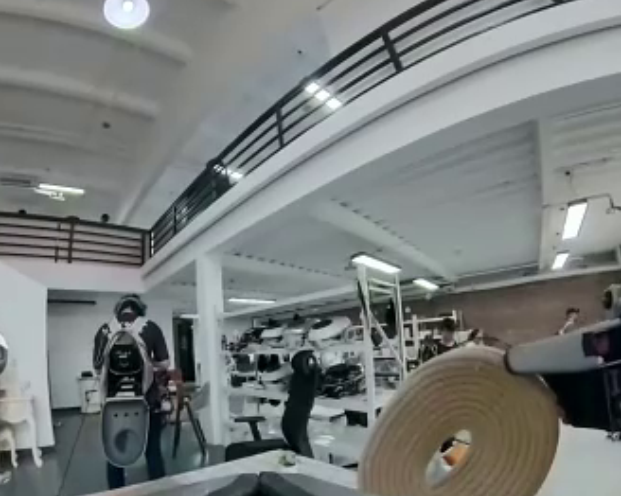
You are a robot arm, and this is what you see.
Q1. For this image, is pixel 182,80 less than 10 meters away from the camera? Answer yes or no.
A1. Yes.

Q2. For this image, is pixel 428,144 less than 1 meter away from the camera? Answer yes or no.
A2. No.

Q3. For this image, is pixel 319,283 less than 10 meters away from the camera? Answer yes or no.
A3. Yes.

